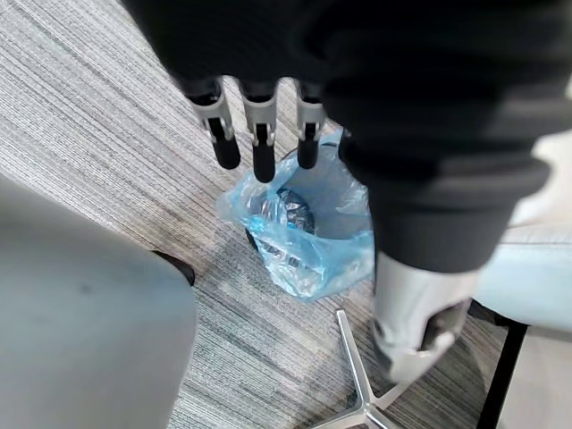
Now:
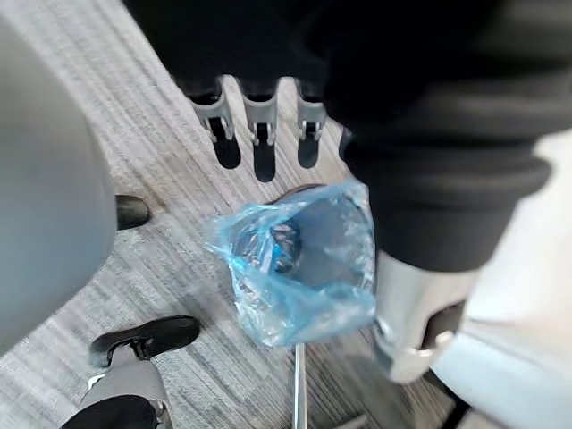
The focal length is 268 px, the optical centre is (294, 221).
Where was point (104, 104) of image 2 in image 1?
[91, 135]
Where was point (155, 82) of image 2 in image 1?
[131, 102]
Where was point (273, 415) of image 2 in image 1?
[335, 385]
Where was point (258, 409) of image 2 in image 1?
[319, 384]
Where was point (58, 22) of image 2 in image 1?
[28, 73]
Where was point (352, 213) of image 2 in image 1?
hidden
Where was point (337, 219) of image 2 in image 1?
[338, 173]
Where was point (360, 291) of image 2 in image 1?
hidden
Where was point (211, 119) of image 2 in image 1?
on the gripper
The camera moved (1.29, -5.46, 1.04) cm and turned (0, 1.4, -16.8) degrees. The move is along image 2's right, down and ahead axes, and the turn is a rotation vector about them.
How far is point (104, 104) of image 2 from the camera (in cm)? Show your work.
Same point in image 1: (91, 135)
Lens distortion: small
Without the rotation = (91, 135) rotated by (0, -1.4, 16.8) degrees = (115, 77)
Parallax in y = 77 - 104 = -27 px
Pixels from centre = 77 - 221 = -144 px
Depth = (focal length * move down - pixels from centre * move ahead) / parallax = (268 * (-5.46) - (-144) * 1.04) / (-27) = (-1463.28 - (-149.76)) / (-27) = -1313.52 / (-27) = 48.6 cm
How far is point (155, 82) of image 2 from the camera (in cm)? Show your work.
Same point in image 1: (131, 102)
Lens distortion: small
Without the rotation = (131, 102) rotated by (0, -1.4, 16.8) degrees = (164, 57)
Parallax in y = 57 - 82 = -25 px
Pixels from centre = 57 - 221 = -164 px
Depth = (focal length * move down - pixels from centre * move ahead) / parallax = (268 * (-5.46) - (-164) * 1.04) / (-25) = (-1463.28 - (-170.56)) / (-25) = -1292.72 / (-25) = 51.7 cm
